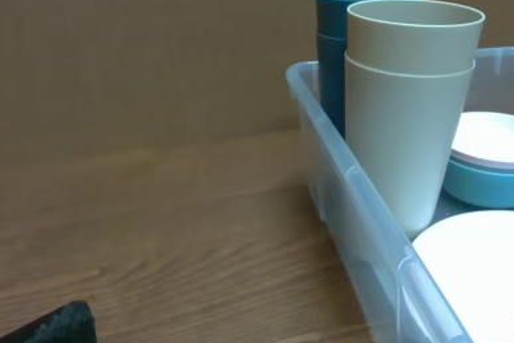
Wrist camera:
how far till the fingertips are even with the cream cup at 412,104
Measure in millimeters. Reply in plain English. Looking down the gripper's axis, the fingertips are behind the cream cup at 412,104 by 200 millimeters.
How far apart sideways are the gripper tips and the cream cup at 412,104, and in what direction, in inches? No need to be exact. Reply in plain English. Lining my fingers up with the cream cup at 412,104 takes a sideways move of 3 inches to the right.
